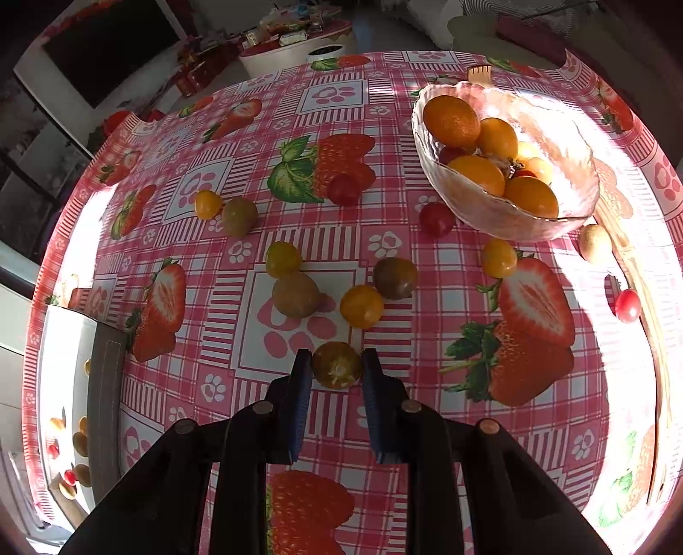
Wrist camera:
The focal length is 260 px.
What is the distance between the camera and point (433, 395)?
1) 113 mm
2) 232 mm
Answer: 1
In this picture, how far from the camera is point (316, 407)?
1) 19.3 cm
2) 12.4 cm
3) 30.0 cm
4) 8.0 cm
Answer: 2
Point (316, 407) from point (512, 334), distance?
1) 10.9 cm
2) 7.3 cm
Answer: 1
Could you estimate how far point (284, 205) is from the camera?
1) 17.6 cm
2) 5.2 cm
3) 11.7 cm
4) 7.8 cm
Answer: 1
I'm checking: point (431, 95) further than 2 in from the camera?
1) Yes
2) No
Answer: 1
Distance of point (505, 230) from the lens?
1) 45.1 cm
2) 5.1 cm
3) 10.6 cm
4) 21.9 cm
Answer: 3
